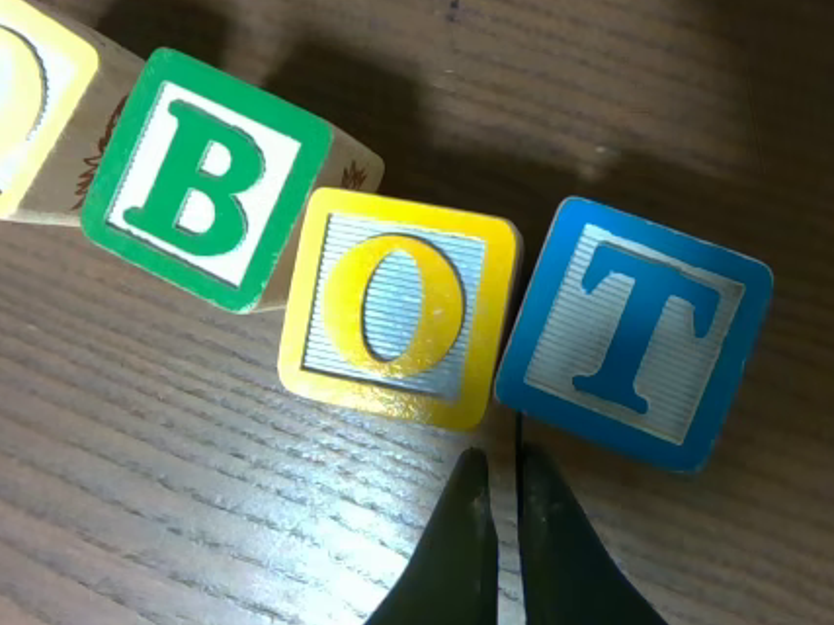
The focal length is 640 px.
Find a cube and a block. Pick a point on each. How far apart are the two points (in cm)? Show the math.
Cube: at (219, 159), depth ≈ 9.0 cm
Block: at (641, 313), depth ≈ 8.4 cm
Gap across the image ≈ 6.2 cm
Depth gap = 9.0 − 8.4 = 0.6 cm
Straight-line distance = √(gap across the image² + depth gap²) = √(6.2² + 0.6²) = 6.2 cm
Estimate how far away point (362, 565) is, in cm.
11.9
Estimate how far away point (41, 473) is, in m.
0.124
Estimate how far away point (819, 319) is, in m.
0.111
